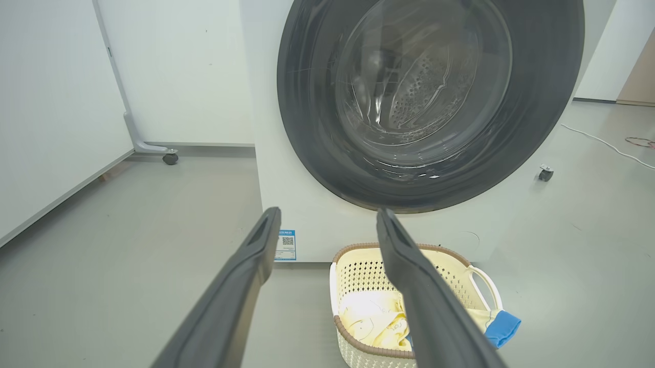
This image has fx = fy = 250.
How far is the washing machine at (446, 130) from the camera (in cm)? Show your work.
True span ≈ 52.5 cm
Opposite edges: (254, 130), (552, 130)
Span in pixels = 552 − 254 = 298 px
Depth = focal length × true span / span in pixels = 250 × 52.5 / 298 = 44.0 cm
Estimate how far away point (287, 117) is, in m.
0.417
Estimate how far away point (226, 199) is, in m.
0.916
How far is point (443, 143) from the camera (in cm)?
50.3
